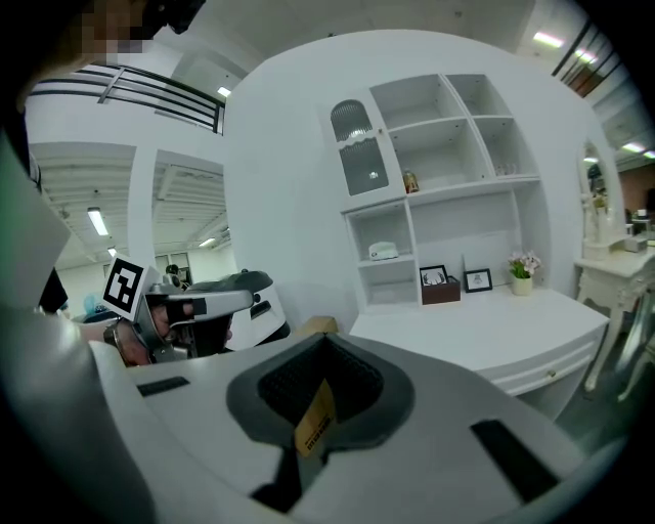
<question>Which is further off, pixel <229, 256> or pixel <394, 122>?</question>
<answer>Pixel <229, 256>.</answer>
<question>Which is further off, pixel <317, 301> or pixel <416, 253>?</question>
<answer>Pixel <317, 301>.</answer>
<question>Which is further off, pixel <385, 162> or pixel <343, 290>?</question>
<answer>Pixel <343, 290>.</answer>
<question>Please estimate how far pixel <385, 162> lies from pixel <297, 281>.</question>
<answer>0.962 meters.</answer>
